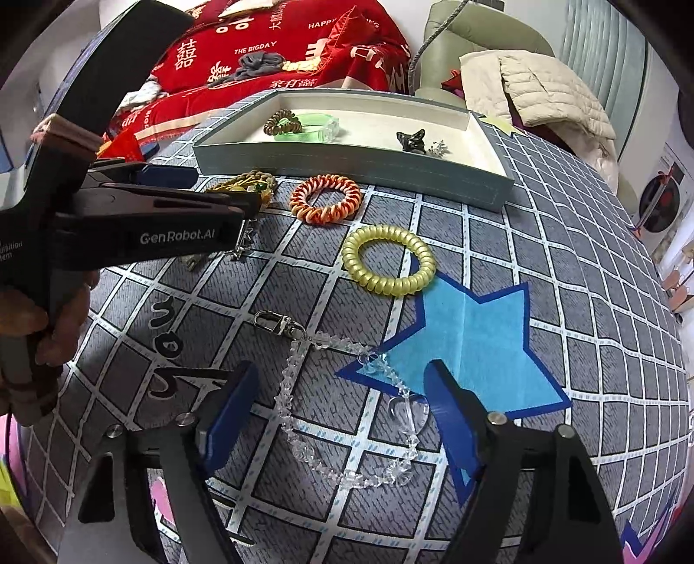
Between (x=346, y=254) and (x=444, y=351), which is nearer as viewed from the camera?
(x=444, y=351)

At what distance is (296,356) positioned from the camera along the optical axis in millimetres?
127

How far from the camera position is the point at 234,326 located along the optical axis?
136 mm

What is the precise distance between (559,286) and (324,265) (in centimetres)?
17.4

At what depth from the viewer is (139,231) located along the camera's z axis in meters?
0.067

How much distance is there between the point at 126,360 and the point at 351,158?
0.697ft

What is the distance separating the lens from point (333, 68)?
0.698 meters

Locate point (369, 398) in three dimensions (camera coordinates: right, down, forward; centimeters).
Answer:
(1.4, 4.6, 11.5)

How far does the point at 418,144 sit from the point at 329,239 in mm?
154

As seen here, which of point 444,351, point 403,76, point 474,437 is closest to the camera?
point 474,437

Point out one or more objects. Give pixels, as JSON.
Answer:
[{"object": "clear bead chain", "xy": [304, 391]}]

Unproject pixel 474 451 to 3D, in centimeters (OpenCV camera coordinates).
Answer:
(3.8, 4.4, 6.0)

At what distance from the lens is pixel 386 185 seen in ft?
0.660

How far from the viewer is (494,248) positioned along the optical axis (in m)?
0.168

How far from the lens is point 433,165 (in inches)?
6.87

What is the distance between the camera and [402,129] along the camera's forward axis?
0.279 meters

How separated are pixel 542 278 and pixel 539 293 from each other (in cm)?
1.7

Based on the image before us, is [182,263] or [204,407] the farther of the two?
[182,263]
